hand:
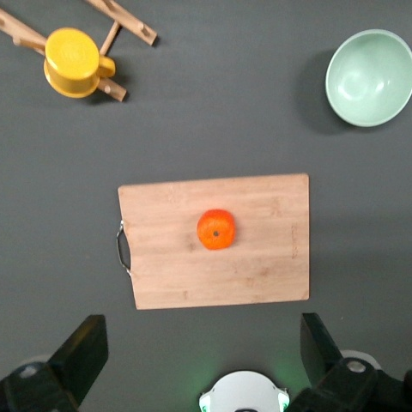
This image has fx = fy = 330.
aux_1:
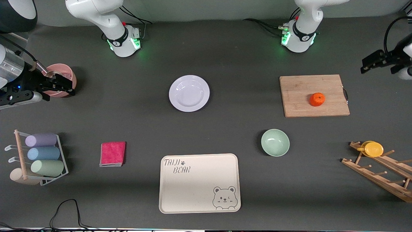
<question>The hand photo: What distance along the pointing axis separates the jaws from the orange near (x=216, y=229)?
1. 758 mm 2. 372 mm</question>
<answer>2</answer>
